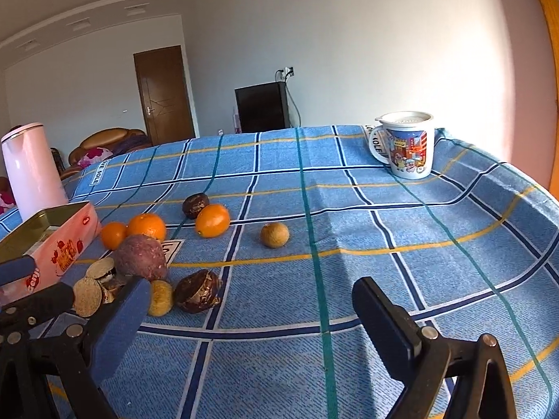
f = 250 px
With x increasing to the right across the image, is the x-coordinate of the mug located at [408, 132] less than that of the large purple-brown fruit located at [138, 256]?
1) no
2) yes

1

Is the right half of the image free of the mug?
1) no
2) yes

1

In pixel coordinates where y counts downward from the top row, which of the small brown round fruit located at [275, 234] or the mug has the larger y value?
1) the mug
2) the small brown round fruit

2

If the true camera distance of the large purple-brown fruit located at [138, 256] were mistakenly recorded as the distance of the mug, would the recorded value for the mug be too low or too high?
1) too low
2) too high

1

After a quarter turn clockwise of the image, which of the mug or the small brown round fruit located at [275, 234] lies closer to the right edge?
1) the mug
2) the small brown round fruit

1

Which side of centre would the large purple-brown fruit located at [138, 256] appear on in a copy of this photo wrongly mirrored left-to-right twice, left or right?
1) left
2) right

1

